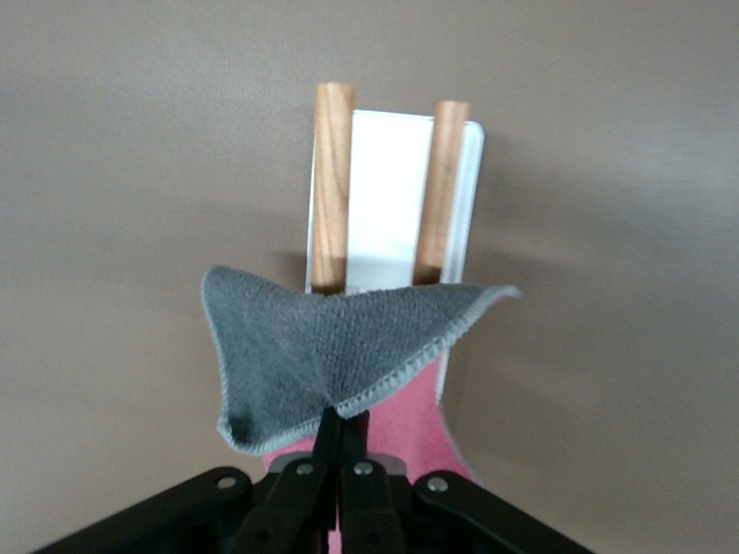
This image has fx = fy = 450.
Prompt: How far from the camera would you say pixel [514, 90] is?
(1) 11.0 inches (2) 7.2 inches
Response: 1

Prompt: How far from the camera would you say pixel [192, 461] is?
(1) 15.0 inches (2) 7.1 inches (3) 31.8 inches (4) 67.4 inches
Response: 1

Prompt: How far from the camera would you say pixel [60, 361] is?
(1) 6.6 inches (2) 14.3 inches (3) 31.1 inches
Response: 2

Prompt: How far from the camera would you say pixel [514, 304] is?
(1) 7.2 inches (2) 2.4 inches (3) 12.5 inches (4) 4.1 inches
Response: 3

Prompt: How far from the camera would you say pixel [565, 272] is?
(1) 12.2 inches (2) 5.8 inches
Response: 1

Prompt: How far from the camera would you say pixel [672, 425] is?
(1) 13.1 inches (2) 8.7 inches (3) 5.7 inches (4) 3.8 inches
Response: 1

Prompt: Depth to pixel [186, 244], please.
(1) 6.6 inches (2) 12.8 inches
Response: 2

